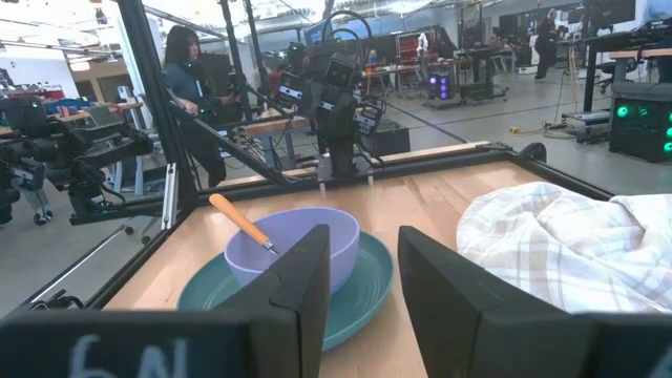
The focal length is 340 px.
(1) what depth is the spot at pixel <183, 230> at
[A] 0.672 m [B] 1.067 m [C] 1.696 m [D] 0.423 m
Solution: A
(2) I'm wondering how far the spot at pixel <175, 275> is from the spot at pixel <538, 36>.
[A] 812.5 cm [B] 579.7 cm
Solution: B
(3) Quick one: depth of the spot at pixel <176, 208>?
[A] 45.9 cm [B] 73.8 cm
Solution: B
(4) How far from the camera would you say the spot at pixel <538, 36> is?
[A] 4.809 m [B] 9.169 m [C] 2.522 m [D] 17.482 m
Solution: A
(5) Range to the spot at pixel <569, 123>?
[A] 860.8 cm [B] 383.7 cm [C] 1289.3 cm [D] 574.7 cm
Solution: B
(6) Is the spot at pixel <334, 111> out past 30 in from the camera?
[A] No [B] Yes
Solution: A
